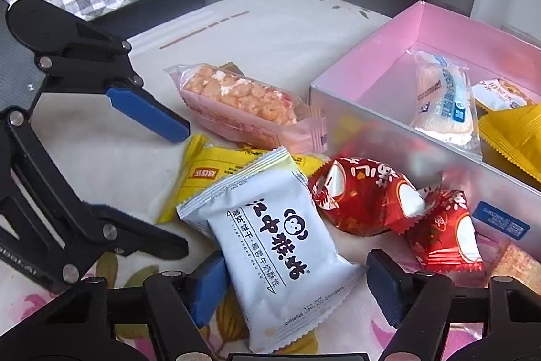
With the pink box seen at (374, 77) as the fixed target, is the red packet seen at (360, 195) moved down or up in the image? up
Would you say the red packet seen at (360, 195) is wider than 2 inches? no
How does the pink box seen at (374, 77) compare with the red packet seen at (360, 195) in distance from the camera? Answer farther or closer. farther
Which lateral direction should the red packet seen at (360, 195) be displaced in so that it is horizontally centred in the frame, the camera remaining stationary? left
